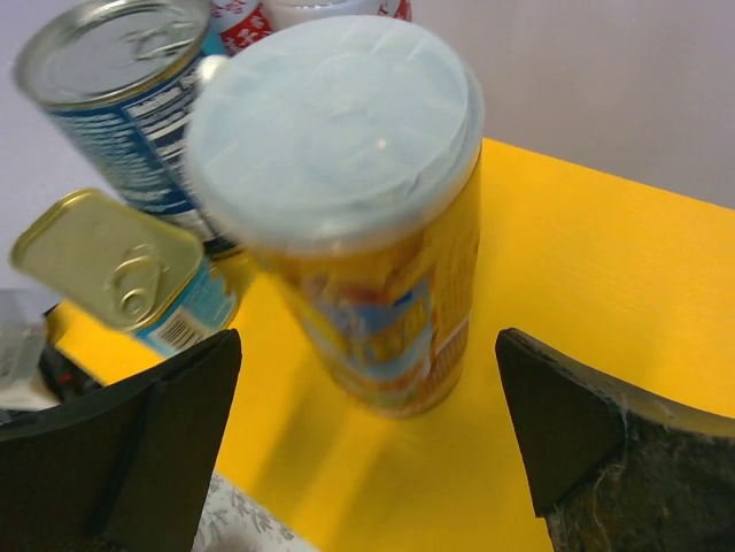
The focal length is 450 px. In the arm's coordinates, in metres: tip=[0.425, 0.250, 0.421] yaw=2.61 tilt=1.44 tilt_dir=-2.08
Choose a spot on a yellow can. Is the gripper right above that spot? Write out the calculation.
Yellow can: pixel (350, 192)
Going straight down, the gripper lands at: (369, 337)
Offset right in the picture ≈ 0.008 m (as if seen from straight overhead; perspective puts the point's pixel left of the landing spot)
Offset up in the picture ≈ -0.004 m
Picture right, in the arm's axes = (cos(yaw), sin(yaw)) = (cos(2.61), sin(2.61)) = (-0.862, 0.507)
Picture up, in the arm's axes = (-sin(yaw), cos(yaw)) = (-0.507, -0.862)
Move = offset right * picture right + offset up * picture up = 0.008 * (-0.862, 0.507) + (-0.004) * (-0.507, -0.862) = (-0.005, 0.008) m
Target = tip + move = (0.425, 0.250) + (-0.005, 0.008) = (0.420, 0.258) m
Distance to move = sqrt((-0.005)^2 + 0.008^2) = 0.009 m
Lined up (within 0.02 m)? 0.009 < 0.02, so yes
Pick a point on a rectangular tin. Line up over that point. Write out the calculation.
Rectangular tin: pixel (136, 270)
Going straight down, the gripper lands at: (369, 337)
Offset right in the picture ≈ -0.108 m
Offset up in the picture ≈ 0.046 m
Picture right, in the arm's axes = (cos(yaw), sin(yaw)) = (cos(2.61), sin(2.61)) = (-0.862, 0.507)
Picture up, in the arm's axes = (-sin(yaw), cos(yaw)) = (-0.507, -0.862)
Move = offset right * picture right + offset up * picture up = -0.108 * (-0.862, 0.507) + 0.046 * (-0.507, -0.862) = (0.070, -0.094) m
Target = tip + move = (0.425, 0.250) + (0.070, -0.094) = (0.495, 0.156) m
Distance to move = sqrt(0.070^2 + (-0.094)^2) = 0.117 m
Lined up before moving (within 0.02 m)? 0.117 >= 0.02, so no
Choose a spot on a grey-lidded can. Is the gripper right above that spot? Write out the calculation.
Grey-lidded can: pixel (108, 69)
Going straight down, the gripper lands at: (369, 337)
Offset right in the picture ≈ -0.097 m
Offset up in the picture ≈ 0.100 m
Picture right, in the arm's axes = (cos(yaw), sin(yaw)) = (cos(2.61), sin(2.61)) = (-0.862, 0.507)
Picture up, in the arm's axes = (-sin(yaw), cos(yaw)) = (-0.507, -0.862)
Move = offset right * picture right + offset up * picture up = -0.097 * (-0.862, 0.507) + 0.100 * (-0.507, -0.862) = (0.033, -0.135) m
Target = tip + move = (0.425, 0.250) + (0.033, -0.135) = (0.458, 0.115) m
Distance to move = sqrt(0.033^2 + (-0.135)^2) = 0.139 m
Lined up (within 0.02 m)? 0.139 >= 0.02, so no
